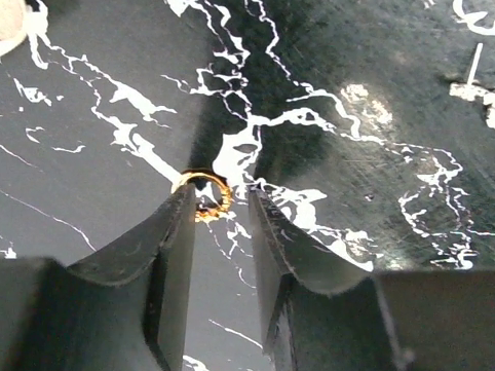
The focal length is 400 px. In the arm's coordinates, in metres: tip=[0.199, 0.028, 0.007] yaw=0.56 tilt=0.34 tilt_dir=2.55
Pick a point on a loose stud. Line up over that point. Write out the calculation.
Loose stud: pixel (474, 84)
Spot straight below the gripper: (225, 193)
Error right in the image ≈ 0.074 m
Error up in the image ≈ 0.050 m
Image right, in the arm's axes = (cos(yaw), sin(yaw)) = (cos(0.56), sin(0.56)) = (0.847, 0.531)
Image up, in the arm's axes = (-sin(yaw), cos(yaw)) = (-0.531, 0.847)
Move = error right × image right + error up × image up = 0.074 × (0.847, 0.531) + 0.050 × (-0.531, 0.847) = (0.036, 0.082) m
Goal = tip + move = (0.199, 0.028) + (0.036, 0.082) = (0.235, 0.110) m
Distance to move = √(0.036² + 0.082²) = 0.090 m
Lined up to begin with (within 0.02 m)? 0.090 ≥ 0.02, so no
